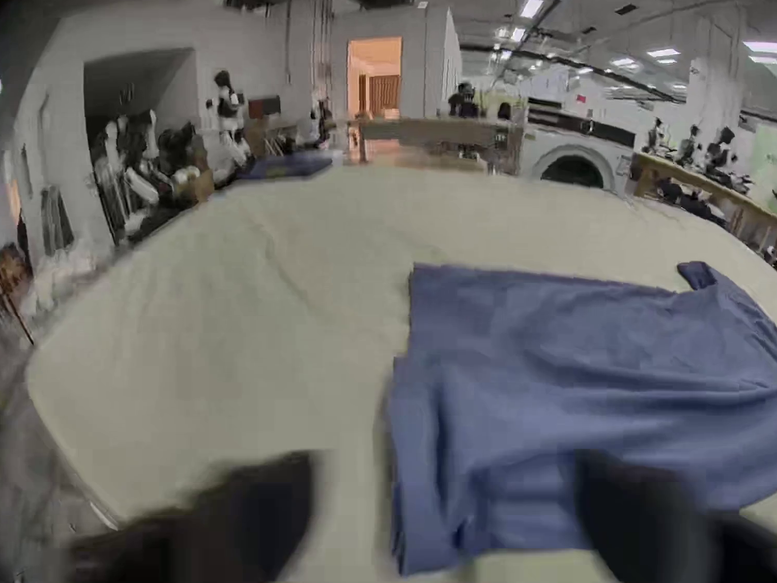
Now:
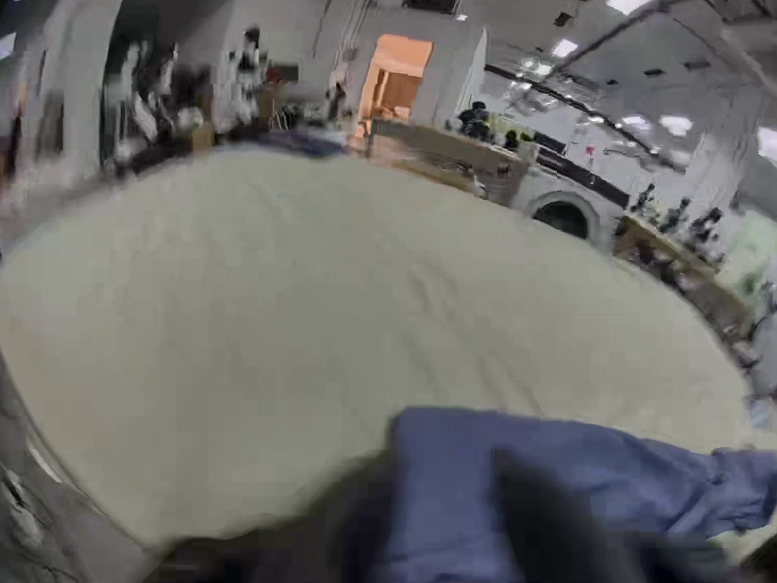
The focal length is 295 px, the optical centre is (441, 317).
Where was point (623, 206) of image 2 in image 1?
[630, 145]
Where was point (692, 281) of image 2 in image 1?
[724, 207]
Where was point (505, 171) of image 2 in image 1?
[504, 142]
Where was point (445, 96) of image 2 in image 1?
[429, 85]
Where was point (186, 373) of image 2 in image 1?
[194, 397]
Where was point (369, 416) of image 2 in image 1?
[361, 407]
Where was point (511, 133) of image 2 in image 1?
[504, 105]
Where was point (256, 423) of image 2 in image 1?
[254, 431]
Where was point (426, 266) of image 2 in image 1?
[421, 248]
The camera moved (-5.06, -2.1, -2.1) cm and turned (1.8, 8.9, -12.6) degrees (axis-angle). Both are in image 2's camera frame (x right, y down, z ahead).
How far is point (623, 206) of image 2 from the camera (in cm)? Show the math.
Same point in image 1: (630, 145)
Lens distortion: too large to triangulate
Depth: about 131.9 cm
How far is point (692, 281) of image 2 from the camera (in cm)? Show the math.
Same point in image 1: (724, 207)
Lens distortion: too large to triangulate
Depth: about 341.9 cm
